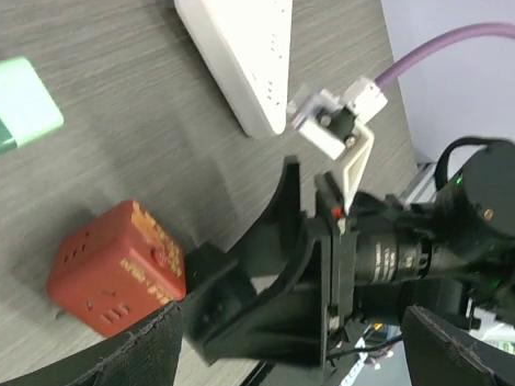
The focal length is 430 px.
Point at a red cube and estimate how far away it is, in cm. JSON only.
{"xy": [113, 270], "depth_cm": 23.5}
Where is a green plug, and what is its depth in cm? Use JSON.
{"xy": [3, 100], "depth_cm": 22.3}
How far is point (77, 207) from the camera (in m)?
0.281
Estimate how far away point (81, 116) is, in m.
0.280
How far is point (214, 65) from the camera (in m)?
0.332
